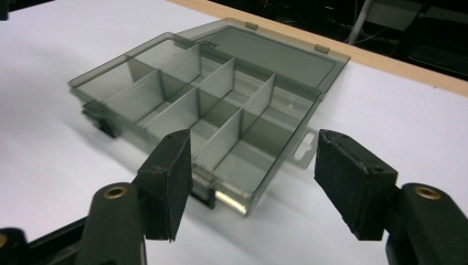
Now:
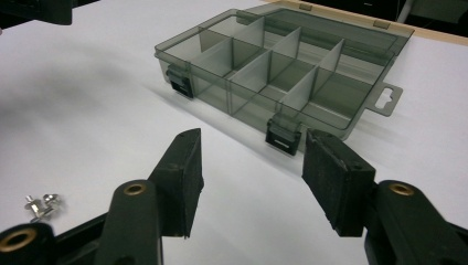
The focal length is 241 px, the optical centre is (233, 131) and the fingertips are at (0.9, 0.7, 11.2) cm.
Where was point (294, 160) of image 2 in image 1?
[213, 213]
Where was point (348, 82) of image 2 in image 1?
[273, 125]
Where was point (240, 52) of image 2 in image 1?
[169, 85]
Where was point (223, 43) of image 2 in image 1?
[149, 76]
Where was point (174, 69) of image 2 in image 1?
[90, 108]
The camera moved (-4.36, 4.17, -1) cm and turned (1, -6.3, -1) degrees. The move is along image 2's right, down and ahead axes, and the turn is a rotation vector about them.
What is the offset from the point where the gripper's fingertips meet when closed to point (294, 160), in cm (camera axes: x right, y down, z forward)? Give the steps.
Same point in image 1: (213, 213)
Lens distortion: small
With the camera's turn undone = (213, 213) rotated by (-1, 6.3, 1) degrees = (238, 217)
Parallax in y = 217 - 160 = 57 px
Pixels from centre = 217 - 131 = 86 px
Depth = (focal length * move down - pixels from centre * move ahead) / parallax = (241 * 4.17 - 86 * (-1)) / 57 = (1004.97 - (-86)) / 57 = 1090.97 / 57 = 19.1 cm
Right of the camera = (x - centre x) * depth / focal length = (294 - 233) * 19.1 / 241 = 4.8 cm
Down from the camera = (y - centre y) * depth / focal length = (160 - 131) * 19.1 / 241 = 2.3 cm
Offset = (right, down, depth) - fingertips = (4.8, 2.3, 19.1) - (0.9, 0.7, 11.2) = (3.9, 1.6, 7.9) cm
Between the fingers? no
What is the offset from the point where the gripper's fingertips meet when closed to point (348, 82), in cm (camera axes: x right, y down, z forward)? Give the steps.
Same point in image 1: (273, 125)
Lens distortion: small
With the camera's turn undone = (273, 125) rotated by (-1, 6.3, 1) degrees = (301, 130)
Parallax in y = 130 - 82 = 48 px
Pixels from centre = 130 - 131 = -1 px
Depth = (focal length * move down - pixels from centre * move ahead) / parallax = (241 * 4.17 - (-1) * (-1)) / 48 = (1004.97 - 1) / 48 = 1003.97 / 48 = 20.9 cm
Right of the camera = (x - centre x) * depth / focal length = (348 - 233) * 20.9 / 241 = 10.0 cm
Down from the camera = (y - centre y) * depth / focal length = (82 - 131) * 20.9 / 241 = -4.2 cm
Offset = (right, down, depth) - fingertips = (10.0, -4.2, 20.9) - (0.9, 0.7, 11.2) = (9.1, -4.9, 9.7) cm
Between the fingers? no
